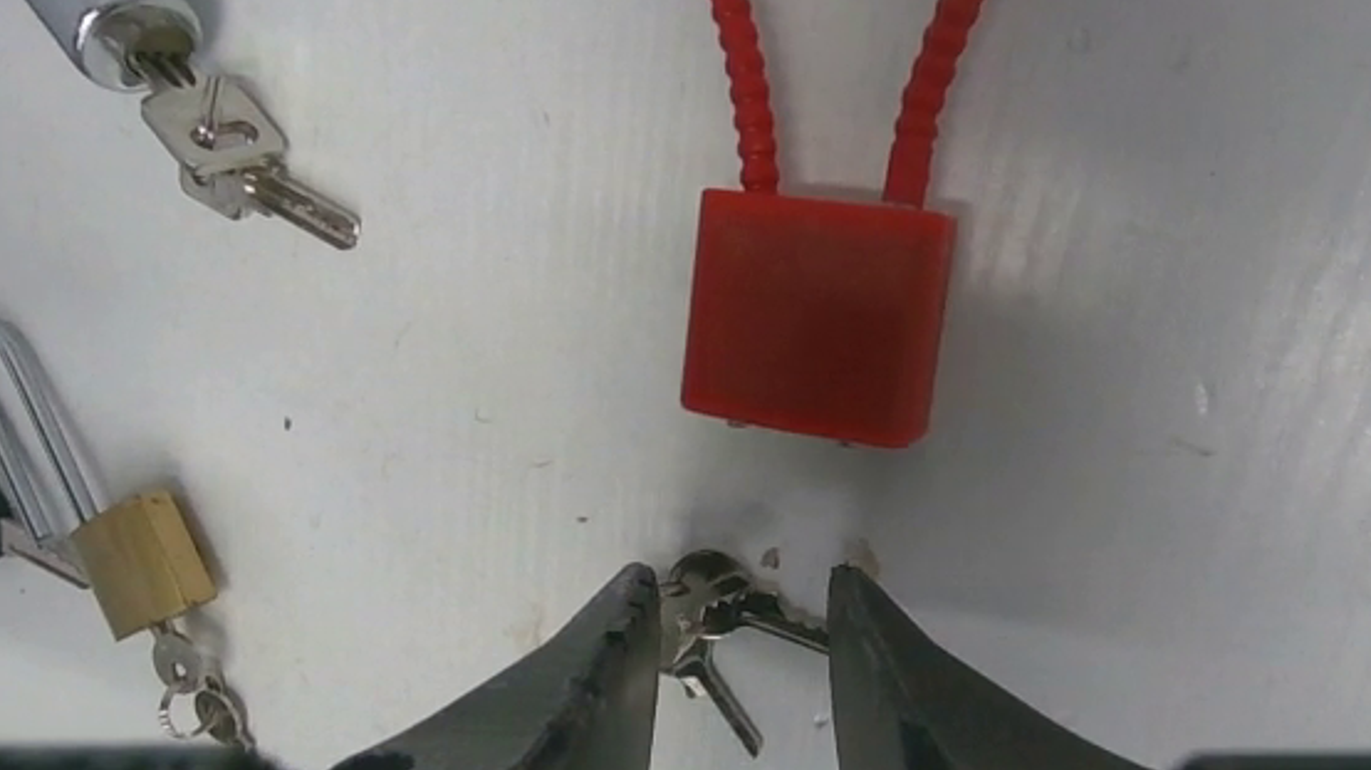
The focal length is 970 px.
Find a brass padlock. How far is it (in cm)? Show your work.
Location: (147, 573)
Endpoints: (115, 505), (169, 619)
Apparent span = sqrt((169 - 115)**2 + (619 - 505)**2) = 126 px
Physical span ~ 2.6 cm
Distance = focal length * physical span / apparent span = 970 * 2.6 / 126 = 20.0 cm
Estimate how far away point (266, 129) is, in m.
0.169
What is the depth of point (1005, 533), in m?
0.142
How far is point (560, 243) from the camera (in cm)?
15.7
